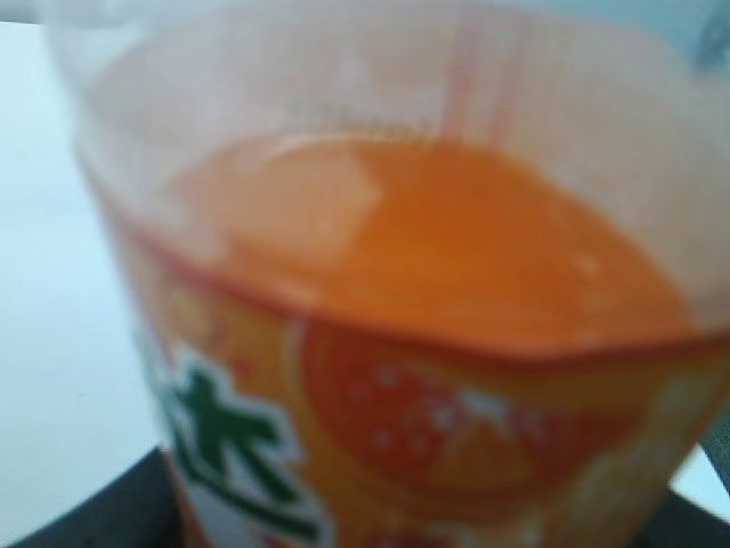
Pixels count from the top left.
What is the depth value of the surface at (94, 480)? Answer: 0.180 metres
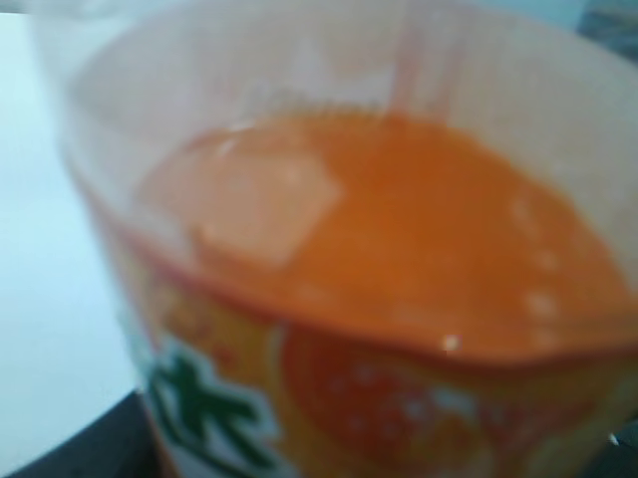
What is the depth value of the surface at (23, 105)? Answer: 0.353 metres
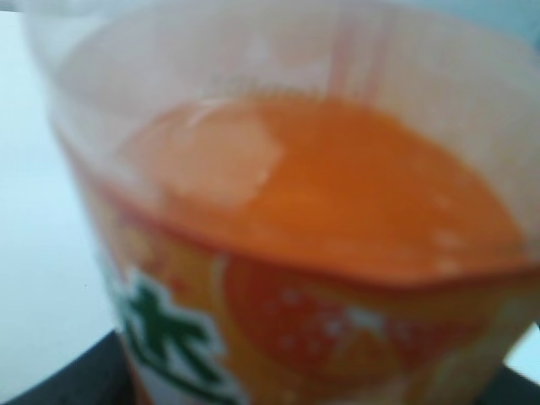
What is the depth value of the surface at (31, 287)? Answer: 0.203 metres
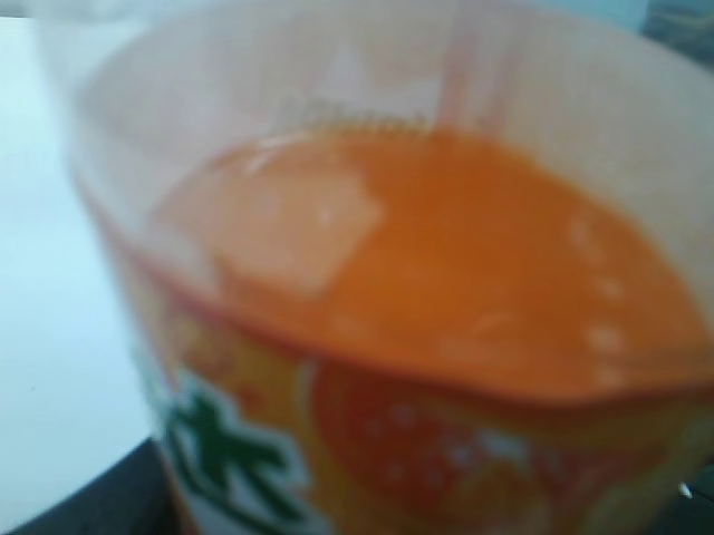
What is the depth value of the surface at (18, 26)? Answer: 0.476 metres
